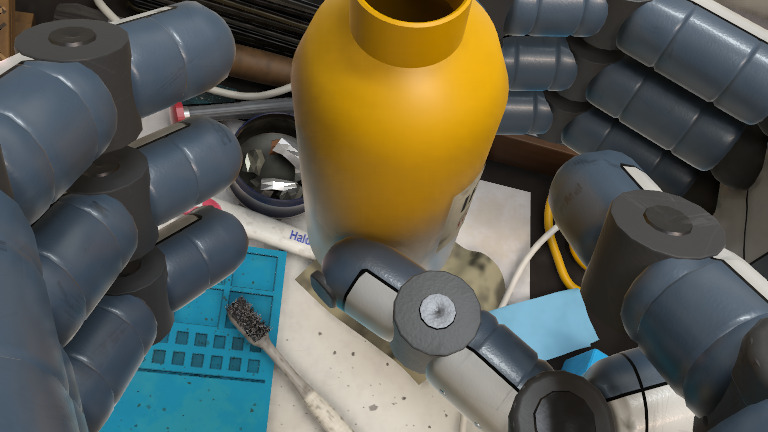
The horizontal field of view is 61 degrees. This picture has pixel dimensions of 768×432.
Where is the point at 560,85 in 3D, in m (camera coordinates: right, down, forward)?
(0.049, -0.037, 0.182)

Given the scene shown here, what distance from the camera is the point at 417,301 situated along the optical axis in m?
0.142

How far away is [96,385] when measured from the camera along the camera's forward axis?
10.8 centimetres

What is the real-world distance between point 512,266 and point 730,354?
336 millimetres

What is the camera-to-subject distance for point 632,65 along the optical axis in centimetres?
17.5

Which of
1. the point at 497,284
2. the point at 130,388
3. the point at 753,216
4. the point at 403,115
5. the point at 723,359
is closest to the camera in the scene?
the point at 723,359

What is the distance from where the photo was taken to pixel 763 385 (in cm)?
8.4

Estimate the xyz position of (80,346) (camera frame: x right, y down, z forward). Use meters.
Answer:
(-0.051, 0.022, 0.109)

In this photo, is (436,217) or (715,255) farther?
(436,217)

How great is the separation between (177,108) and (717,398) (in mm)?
343

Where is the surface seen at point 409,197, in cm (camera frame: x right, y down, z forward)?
(0.5, -0.4, 13.2)

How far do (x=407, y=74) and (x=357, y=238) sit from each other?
0.049 metres

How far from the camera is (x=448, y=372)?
0.451ft

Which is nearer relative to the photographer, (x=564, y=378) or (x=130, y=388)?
(x=564, y=378)

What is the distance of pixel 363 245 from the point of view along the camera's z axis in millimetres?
148

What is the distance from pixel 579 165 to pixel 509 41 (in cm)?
6.1

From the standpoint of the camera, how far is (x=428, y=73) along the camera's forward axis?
0.114 m

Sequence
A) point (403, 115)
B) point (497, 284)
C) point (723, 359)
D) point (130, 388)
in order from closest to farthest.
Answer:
1. point (723, 359)
2. point (403, 115)
3. point (130, 388)
4. point (497, 284)

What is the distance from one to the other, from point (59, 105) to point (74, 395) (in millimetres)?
38

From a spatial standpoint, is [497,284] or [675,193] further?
[497,284]

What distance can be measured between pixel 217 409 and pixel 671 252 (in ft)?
0.928

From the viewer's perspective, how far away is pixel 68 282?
0.094 meters

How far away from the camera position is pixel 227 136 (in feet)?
0.421
